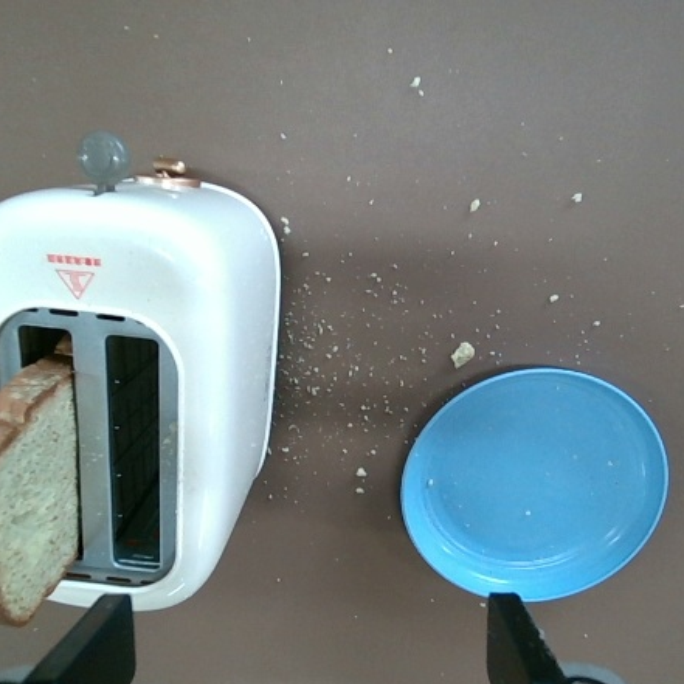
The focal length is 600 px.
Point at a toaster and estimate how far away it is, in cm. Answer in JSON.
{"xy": [154, 267], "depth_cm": 26.4}
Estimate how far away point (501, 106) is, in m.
0.38
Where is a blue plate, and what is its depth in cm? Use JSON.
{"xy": [534, 481], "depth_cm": 46.8}
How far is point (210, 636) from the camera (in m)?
0.54
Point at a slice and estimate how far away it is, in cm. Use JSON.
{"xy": [10, 523], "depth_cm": 25.0}
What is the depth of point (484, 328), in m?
0.43
